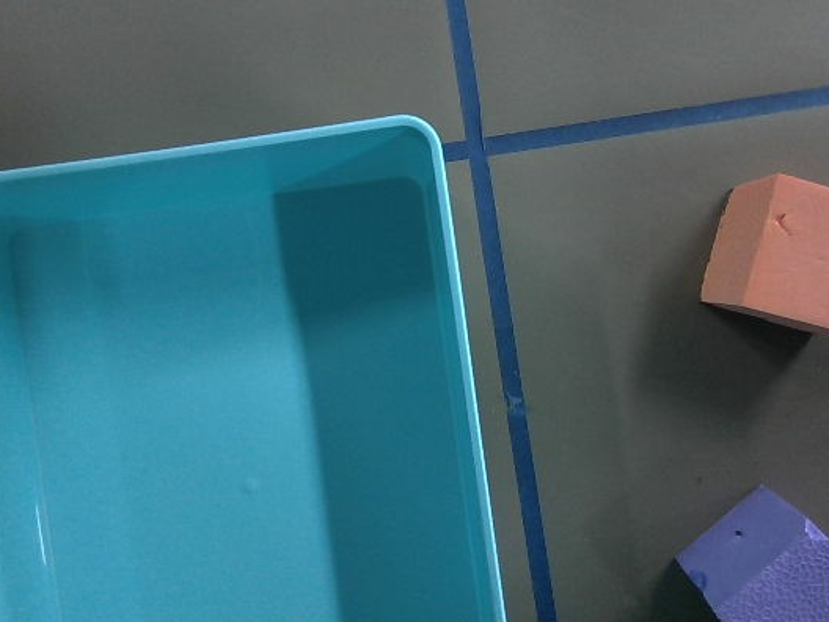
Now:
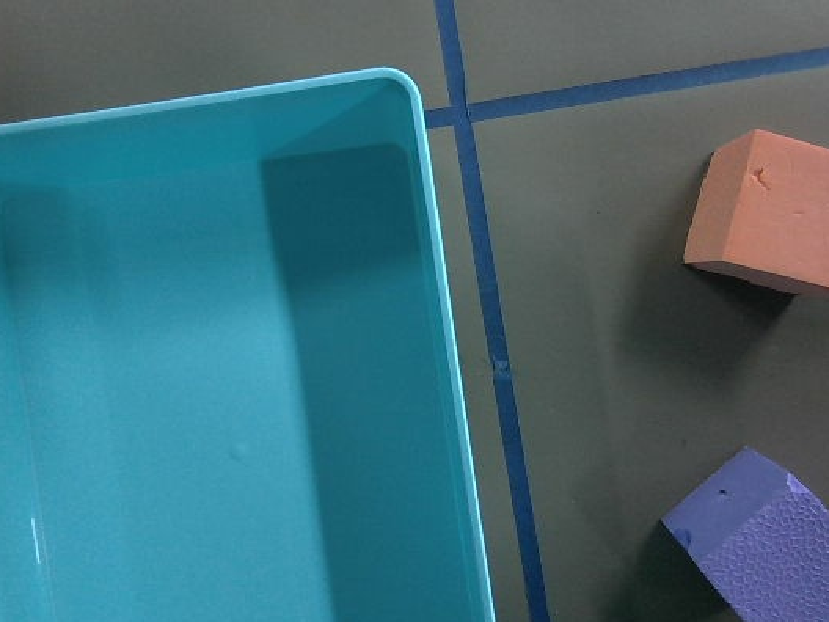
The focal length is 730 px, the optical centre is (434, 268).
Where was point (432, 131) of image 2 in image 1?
[448, 166]
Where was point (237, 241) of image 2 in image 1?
[250, 275]
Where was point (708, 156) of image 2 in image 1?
[727, 192]
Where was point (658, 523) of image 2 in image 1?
[672, 562]
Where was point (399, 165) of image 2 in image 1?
[414, 199]
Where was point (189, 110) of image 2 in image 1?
[205, 156]
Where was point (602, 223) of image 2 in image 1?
[618, 260]
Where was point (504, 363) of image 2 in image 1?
[519, 399]
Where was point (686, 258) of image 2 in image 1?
[704, 297]
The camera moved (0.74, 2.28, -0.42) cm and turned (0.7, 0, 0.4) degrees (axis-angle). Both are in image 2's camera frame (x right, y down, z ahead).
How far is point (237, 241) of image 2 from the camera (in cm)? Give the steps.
Same point in image 1: (250, 275)
Lens distortion: small
With the camera's turn undone = (250, 275) rotated by (-0.7, 0, -0.4) degrees = (250, 285)
Shift in y = 285 - 241 = 44 px
Pixels from centre = 285 - 268 = 17 px
Depth = (focal length * move down - pixels from centre * move ahead) / shift = (730 * 2.28 - 17 * (-0.42)) / 44 = (1664.4 - (-7.14)) / 44 = 1671.54 / 44 = 38.0 cm
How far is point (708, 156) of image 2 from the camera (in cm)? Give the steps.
Same point in image 1: (727, 192)
Lens distortion: small
With the camera's turn undone = (727, 192) rotated by (-0.7, 0, -0.4) degrees = (726, 199)
Shift in y = 199 - 156 = 43 px
Pixels from centre = 199 - 268 = -69 px
Depth = (focal length * move down - pixels from centre * move ahead) / shift = (730 * 2.28 - (-69) * (-0.42)) / 43 = (1664.4 - 28.98) / 43 = 1635.42 / 43 = 38.0 cm
